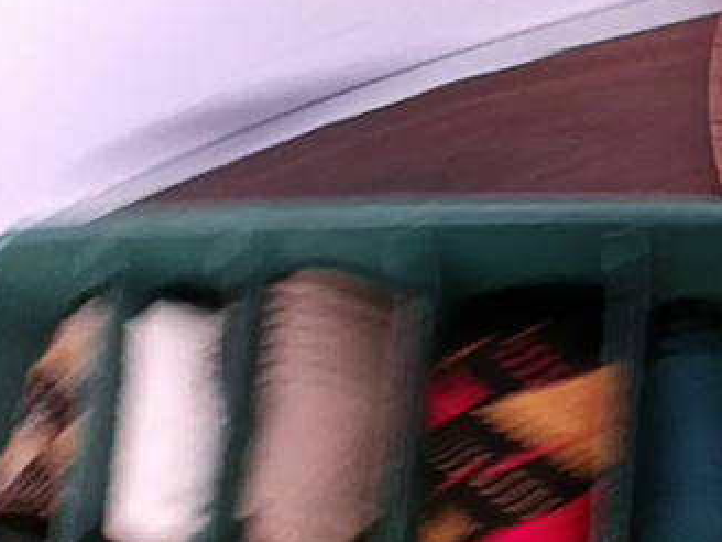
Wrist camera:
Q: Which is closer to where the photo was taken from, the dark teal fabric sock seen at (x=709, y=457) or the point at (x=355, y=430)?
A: dark teal fabric sock seen at (x=709, y=457)
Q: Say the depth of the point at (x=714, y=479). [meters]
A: 0.178
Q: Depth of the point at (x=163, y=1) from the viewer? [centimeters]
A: 28.7
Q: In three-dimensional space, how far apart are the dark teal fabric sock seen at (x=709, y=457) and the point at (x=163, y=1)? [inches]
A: 10.2
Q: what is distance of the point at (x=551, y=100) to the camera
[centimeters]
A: 30.2
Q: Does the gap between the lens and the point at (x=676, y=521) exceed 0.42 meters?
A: No.
